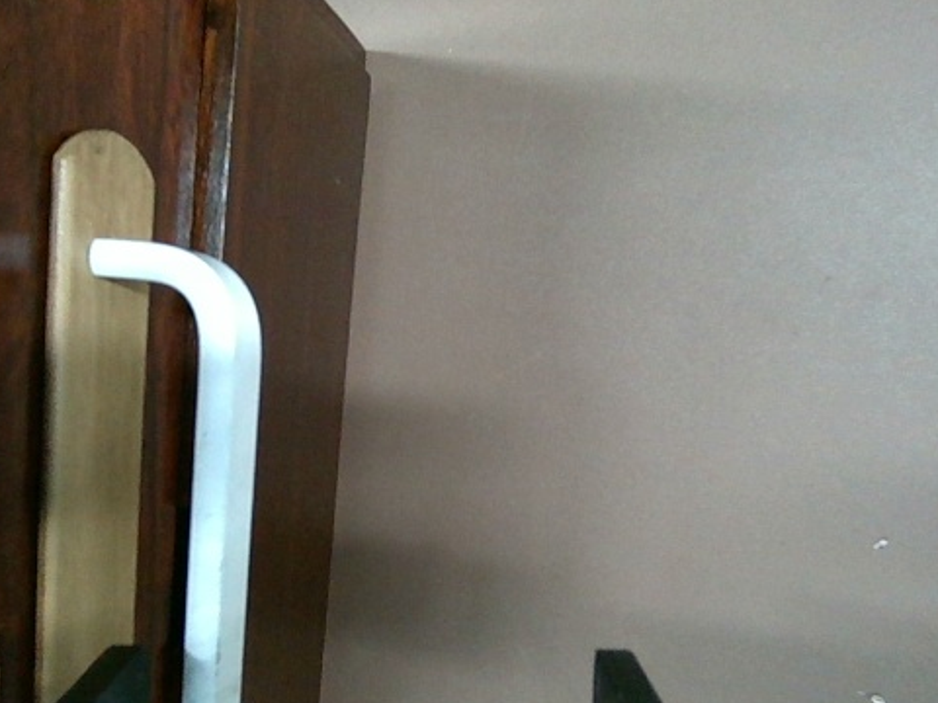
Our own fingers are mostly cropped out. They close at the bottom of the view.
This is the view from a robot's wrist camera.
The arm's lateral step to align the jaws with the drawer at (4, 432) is 6.3 centimeters to the left.
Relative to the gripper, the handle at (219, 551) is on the left.
